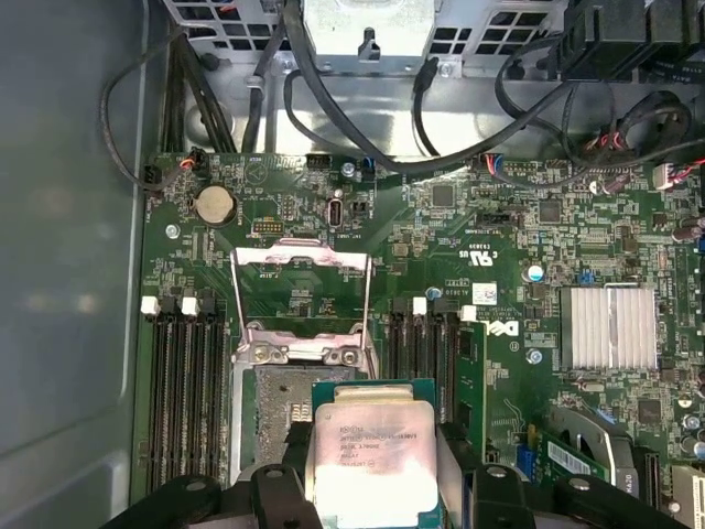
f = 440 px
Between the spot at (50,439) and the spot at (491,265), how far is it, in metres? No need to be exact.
The distance from the spot at (491,265) to the spot at (50,439) is 0.22 metres.
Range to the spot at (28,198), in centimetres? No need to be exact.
In this image, the depth of the spot at (28,198) is roughly 15 centimetres.
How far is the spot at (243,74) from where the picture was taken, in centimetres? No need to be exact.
From where the picture was taken, the spot at (243,74) is about 26 centimetres away.
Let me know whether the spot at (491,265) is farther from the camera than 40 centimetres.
No
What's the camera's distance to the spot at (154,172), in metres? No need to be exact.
In this image, the depth of the spot at (154,172) is roughly 0.23 metres.
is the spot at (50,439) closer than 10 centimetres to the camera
No
